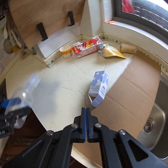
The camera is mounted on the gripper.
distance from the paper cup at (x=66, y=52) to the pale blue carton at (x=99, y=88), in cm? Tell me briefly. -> Estimated: 23.4 centimeters.
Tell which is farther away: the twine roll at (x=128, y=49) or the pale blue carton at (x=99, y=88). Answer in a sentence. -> It's the twine roll.
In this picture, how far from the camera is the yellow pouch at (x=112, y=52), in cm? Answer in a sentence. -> It's 29.5 centimeters away.
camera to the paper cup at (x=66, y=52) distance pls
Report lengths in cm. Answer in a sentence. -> It's about 33.5 centimeters away.
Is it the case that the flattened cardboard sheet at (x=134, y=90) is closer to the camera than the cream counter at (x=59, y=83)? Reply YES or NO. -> YES
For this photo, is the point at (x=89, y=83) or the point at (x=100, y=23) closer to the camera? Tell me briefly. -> The point at (x=89, y=83).
